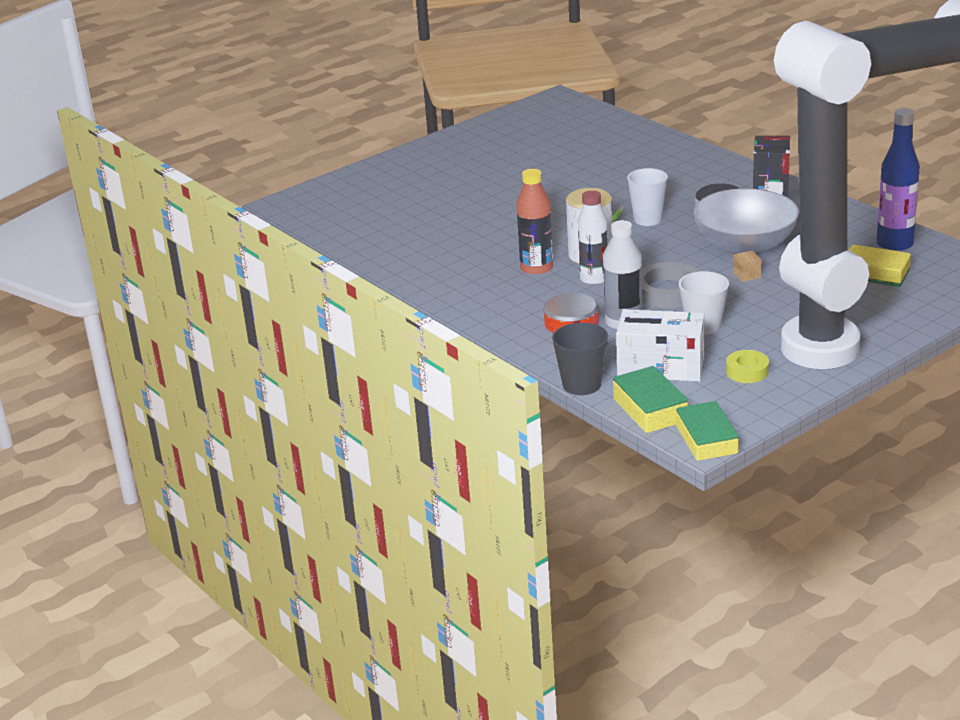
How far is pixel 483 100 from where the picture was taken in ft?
12.402

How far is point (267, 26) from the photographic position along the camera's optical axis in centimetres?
560.6

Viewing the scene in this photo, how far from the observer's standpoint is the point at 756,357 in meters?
2.411

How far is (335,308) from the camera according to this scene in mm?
2196

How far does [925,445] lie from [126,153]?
1676mm

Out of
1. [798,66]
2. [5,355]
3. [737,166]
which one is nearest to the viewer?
[798,66]

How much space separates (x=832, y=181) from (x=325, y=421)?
0.782 metres

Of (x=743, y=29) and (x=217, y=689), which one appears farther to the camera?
(x=743, y=29)

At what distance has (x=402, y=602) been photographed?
237.7cm

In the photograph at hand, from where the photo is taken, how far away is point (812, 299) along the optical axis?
237.4 cm

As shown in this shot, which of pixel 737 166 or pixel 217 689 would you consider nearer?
pixel 217 689

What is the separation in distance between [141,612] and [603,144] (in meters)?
1.218

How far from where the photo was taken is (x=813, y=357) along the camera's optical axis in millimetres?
2394

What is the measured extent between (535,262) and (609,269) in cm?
22.9

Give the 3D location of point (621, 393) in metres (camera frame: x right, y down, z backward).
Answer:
(0.200, 0.047, -2.340)

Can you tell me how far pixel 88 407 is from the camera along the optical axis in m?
3.605

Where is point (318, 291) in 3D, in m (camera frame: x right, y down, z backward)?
(-0.216, -0.092, -2.216)
